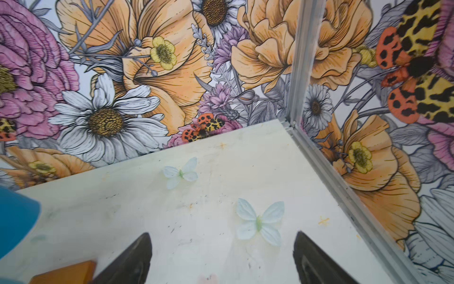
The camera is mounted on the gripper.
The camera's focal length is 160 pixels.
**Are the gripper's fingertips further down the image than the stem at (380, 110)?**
yes

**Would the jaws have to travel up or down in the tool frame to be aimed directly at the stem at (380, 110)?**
up

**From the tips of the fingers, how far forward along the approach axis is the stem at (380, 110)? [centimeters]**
21.2 centimeters

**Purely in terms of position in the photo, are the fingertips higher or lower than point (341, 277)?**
higher

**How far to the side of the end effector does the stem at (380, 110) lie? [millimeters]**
right: 279 millimeters

